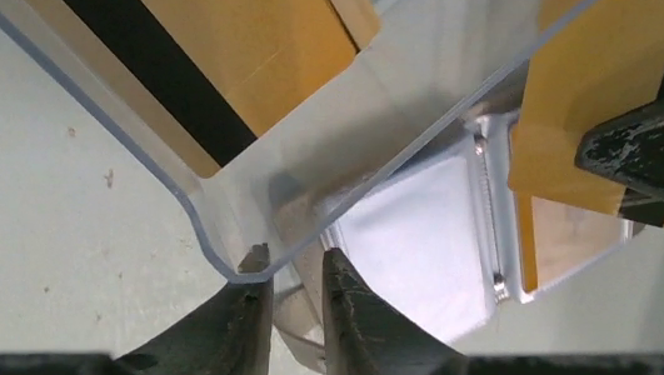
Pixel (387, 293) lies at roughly 0.20 metres from the camera.
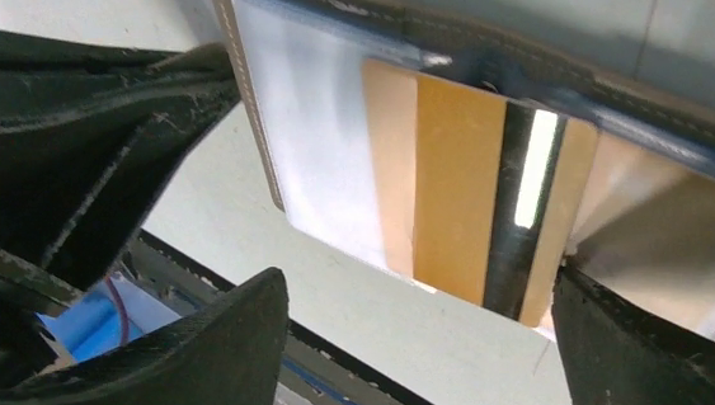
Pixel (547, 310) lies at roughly 0.15 metres from the camera.
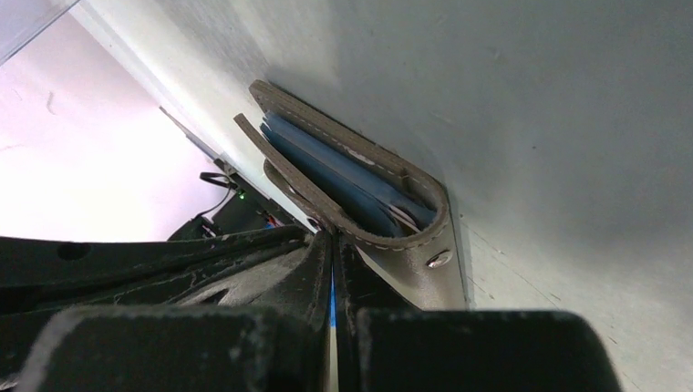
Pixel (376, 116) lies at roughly 0.08 metres from the camera.
